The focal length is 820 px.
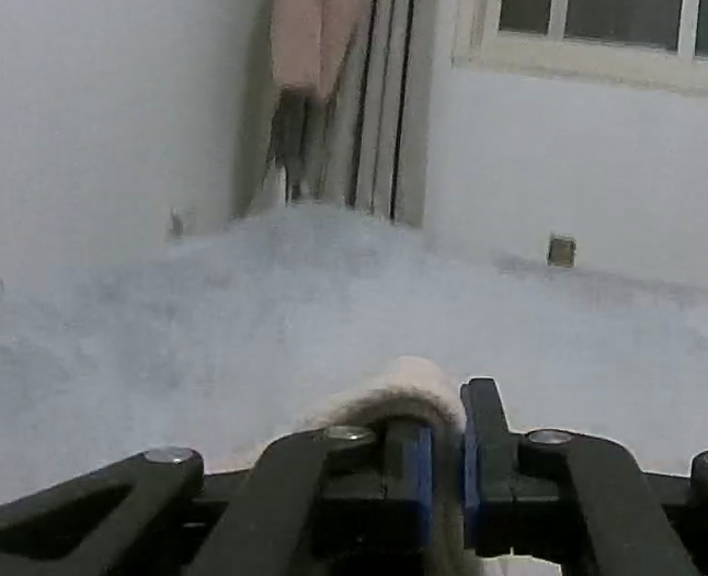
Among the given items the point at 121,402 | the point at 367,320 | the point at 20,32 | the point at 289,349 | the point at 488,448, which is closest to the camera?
the point at 488,448

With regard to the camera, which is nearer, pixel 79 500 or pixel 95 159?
pixel 79 500

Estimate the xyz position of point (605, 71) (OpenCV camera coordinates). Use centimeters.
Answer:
(81.6, -69.9, 250.9)

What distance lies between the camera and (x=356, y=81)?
101.24 inches

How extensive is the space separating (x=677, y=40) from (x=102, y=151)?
1.89m

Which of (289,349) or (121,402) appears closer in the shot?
(121,402)

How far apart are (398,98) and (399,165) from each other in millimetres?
217

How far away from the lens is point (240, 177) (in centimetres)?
275.6

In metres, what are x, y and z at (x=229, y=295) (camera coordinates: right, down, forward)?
(-0.168, 0.012, 1.094)

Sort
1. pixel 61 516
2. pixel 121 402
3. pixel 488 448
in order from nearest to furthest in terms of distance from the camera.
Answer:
pixel 61 516
pixel 488 448
pixel 121 402

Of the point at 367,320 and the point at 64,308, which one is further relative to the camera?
the point at 367,320

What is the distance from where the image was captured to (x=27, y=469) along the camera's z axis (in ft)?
1.85

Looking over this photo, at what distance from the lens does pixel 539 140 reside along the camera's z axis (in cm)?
258.5

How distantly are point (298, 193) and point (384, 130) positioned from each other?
13.84 inches

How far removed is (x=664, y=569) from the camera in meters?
0.07

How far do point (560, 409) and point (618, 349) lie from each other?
0.26 meters

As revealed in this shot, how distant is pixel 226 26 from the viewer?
2484mm

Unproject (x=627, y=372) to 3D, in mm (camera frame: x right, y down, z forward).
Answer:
(328, 106, 949)

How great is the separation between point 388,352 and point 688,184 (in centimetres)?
185.2

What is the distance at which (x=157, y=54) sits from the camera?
2.18m

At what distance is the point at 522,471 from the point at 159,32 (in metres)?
2.26

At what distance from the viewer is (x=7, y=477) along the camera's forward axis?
546 millimetres

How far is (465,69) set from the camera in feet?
8.65
